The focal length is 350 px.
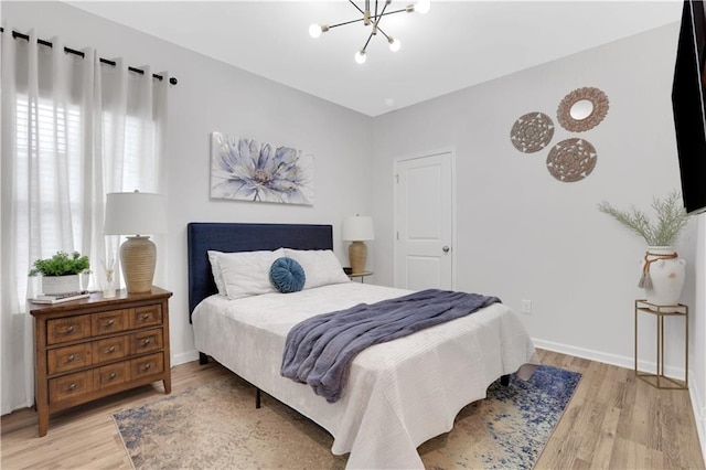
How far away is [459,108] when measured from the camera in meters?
3.90

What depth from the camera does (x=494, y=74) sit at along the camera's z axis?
352 centimetres

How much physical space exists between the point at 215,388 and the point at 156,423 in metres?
0.48

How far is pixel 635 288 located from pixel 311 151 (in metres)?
3.36

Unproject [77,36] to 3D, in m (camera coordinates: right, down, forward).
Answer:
(-1.96, -1.41, 2.48)

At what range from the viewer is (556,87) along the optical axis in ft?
10.6

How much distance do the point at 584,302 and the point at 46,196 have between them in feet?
14.0

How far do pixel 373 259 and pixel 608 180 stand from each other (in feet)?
9.05

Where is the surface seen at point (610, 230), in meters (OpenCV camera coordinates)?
(2.19, -0.04, 2.96)

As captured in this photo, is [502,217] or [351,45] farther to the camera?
[502,217]

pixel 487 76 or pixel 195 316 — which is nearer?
pixel 195 316

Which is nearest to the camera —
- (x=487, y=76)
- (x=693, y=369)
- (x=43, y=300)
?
(x=43, y=300)

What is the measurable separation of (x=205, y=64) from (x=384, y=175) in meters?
2.46

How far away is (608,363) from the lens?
296 cm

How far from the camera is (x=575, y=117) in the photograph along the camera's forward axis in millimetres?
3123

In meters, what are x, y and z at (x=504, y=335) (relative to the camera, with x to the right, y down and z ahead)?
(1.01, 0.67, 2.32)

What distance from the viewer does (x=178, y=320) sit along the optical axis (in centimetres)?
298

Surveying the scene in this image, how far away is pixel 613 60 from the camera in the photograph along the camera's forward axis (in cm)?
293

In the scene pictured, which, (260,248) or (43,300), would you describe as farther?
(260,248)

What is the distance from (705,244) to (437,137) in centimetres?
261

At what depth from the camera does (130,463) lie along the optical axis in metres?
1.72

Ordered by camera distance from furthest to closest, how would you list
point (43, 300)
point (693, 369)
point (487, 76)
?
1. point (487, 76)
2. point (693, 369)
3. point (43, 300)

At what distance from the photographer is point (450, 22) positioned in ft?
8.66
